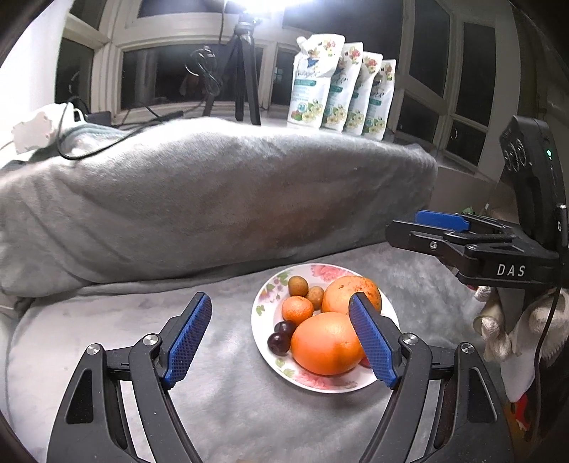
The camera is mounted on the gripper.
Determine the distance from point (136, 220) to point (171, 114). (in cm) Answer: 23.3cm
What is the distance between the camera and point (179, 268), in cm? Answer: 26.1cm
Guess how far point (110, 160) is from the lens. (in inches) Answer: 6.3in
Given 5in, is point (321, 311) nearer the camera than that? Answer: No
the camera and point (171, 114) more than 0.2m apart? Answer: Yes
